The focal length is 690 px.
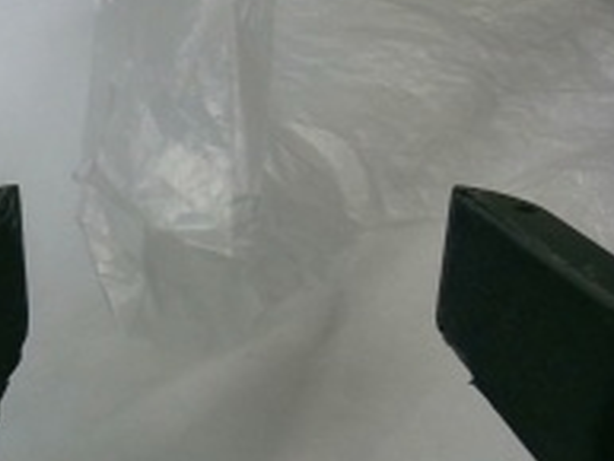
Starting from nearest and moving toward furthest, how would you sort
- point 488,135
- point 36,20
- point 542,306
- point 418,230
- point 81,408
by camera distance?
point 542,306
point 81,408
point 418,230
point 488,135
point 36,20

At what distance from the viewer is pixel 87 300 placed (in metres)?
0.218

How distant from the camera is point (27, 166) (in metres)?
0.250

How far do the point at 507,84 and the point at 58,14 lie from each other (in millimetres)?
198

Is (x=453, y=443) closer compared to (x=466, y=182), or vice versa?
(x=453, y=443)

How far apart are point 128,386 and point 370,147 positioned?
0.405 feet

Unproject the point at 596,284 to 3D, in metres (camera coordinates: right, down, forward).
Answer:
(0.030, 0.006, 0.081)

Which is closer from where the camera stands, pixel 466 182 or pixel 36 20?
pixel 466 182

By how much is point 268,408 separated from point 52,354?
6.8 cm

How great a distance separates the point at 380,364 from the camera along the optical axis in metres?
0.212

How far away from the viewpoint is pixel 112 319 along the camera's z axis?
0.215 meters

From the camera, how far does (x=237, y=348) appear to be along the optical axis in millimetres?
212

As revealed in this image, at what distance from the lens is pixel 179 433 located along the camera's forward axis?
19.5 centimetres

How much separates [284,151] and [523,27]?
122mm

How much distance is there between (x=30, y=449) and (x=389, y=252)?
127 millimetres

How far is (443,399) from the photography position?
0.207 meters

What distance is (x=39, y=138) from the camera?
10.18 inches

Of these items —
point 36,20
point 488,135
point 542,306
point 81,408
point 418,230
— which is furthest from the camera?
point 36,20

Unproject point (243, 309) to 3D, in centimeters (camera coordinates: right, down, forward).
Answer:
(-2.1, 2.5, 21.9)

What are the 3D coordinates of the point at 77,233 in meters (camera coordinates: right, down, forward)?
(-0.080, 0.001, 0.233)

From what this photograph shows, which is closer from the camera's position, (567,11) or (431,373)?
(431,373)

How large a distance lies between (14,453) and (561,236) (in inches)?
6.35

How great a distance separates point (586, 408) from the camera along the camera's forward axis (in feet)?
0.270
